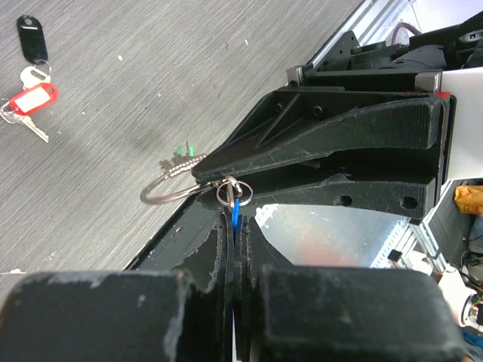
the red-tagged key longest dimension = 5cm
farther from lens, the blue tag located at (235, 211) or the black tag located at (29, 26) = the black tag
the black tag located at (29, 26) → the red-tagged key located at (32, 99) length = 7cm
